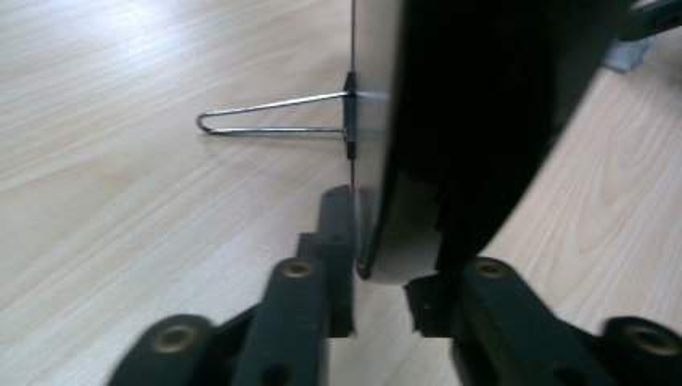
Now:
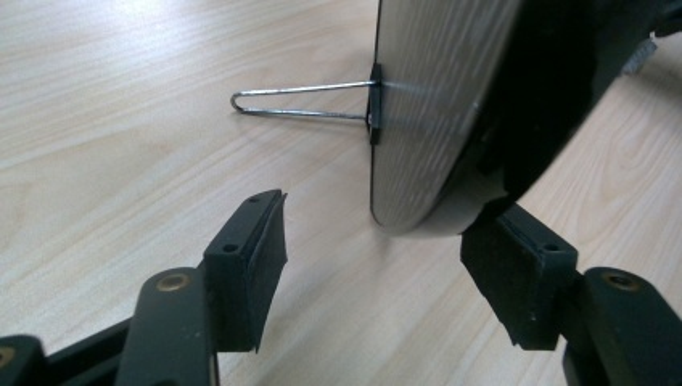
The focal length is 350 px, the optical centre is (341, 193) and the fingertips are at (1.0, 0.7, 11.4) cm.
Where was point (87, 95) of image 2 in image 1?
[44, 125]
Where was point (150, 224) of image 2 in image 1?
[110, 264]
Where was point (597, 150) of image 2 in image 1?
[596, 147]
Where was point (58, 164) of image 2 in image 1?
[8, 205]
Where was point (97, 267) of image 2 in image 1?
[48, 320]
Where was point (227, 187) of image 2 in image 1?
[195, 217]
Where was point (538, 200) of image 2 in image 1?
[533, 207]
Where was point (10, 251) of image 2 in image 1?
out of view
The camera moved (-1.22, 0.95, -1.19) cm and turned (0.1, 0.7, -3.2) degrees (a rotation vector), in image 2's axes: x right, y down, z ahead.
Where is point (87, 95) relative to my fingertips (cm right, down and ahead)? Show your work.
Match in image 1: (44, 125)
Lens distortion: small
With the camera's turn undone = (44, 125) rotated by (-0.1, -0.7, 3.2) degrees = (41, 108)
Disparity in x = 41 - 87 = -46 px
Pixels from centre = 41 - 341 = -300 px
Depth = (focal length * move right - pixels from centre * move ahead) / disparity = (350 * (-1.22) - (-300) * (-1.19)) / (-46) = (-427 - 357) / (-46) = -784 / (-46) = 17.0 cm
Right of the camera ~ -12.5 cm
Down from the camera ~ -4.8 cm
Offset = (right, down, depth) - fingertips = (-12.5, -4.8, 17.0) - (1.0, 0.7, 11.4) = (-13.5, -5.5, 5.6) cm
Between the fingers? no
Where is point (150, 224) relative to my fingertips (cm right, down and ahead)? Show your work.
Match in image 1: (110, 264)
Lens distortion: small
With the camera's turn undone = (110, 264) rotated by (-0.1, -0.7, 3.2) degrees = (100, 252)
Disparity in x = 100 - 150 = -50 px
Pixels from centre = 100 - 341 = -241 px
Depth = (focal length * move right - pixels from centre * move ahead) / disparity = (350 * (-1.22) - (-241) * (-1.19)) / (-50) = (-427 - 286.79) / (-50) = -713.79 / (-50) = 14.3 cm
Right of the camera = (x - centre x) * depth / focal length = (150 - 341) * 14.3 / 350 = -7.8 cm
Down from the camera = (y - centre y) * depth / focal length = (224 - 193) * 14.3 / 350 = 1.3 cm
Offset = (right, down, depth) - fingertips = (-7.8, 1.3, 14.3) - (1.0, 0.7, 11.4) = (-8.8, 0.6, 2.9) cm
Between the fingers? no
